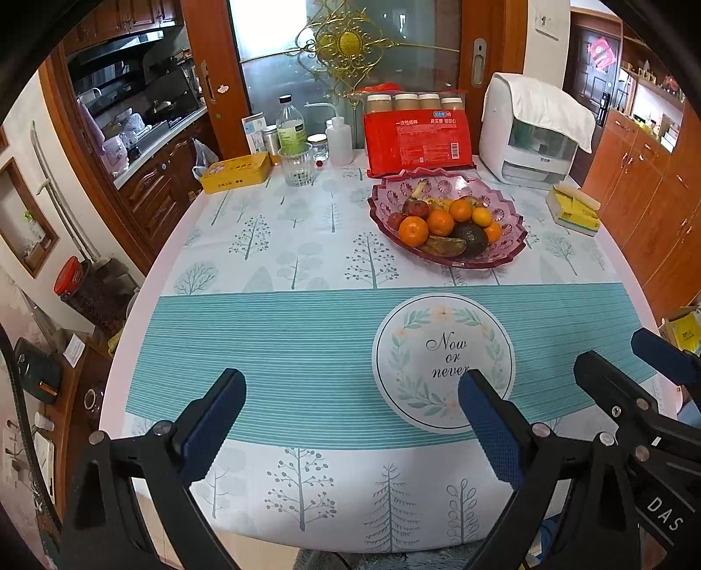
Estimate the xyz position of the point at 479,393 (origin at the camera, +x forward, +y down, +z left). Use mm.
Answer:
(90, 37, -50)

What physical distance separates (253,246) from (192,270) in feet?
0.436

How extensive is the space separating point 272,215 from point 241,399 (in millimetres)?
493

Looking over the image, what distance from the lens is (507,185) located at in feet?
1.878

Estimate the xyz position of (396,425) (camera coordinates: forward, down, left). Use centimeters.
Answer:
(29.0, 15.2, -5.6)

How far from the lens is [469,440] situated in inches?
10.55

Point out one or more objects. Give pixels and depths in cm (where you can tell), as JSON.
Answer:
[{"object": "dark avocado", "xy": [471, 236], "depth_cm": 38.2}, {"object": "pink glass fruit bowl", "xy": [508, 211]}, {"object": "brown banana", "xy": [443, 247], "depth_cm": 39.0}]

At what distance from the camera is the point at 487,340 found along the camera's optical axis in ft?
1.127

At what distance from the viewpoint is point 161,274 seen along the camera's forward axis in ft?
1.524

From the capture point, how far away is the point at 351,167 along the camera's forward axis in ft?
2.079

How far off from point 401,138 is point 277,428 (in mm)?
601

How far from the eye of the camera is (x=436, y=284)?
0.405 metres

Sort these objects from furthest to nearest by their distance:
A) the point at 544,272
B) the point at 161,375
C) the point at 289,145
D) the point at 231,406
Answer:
the point at 289,145 → the point at 544,272 → the point at 161,375 → the point at 231,406

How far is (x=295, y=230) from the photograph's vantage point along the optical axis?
1.631ft

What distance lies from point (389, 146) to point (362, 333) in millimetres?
426

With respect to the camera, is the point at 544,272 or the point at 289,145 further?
the point at 289,145

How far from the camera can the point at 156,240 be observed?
4.032 ft

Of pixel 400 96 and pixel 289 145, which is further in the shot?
pixel 289 145
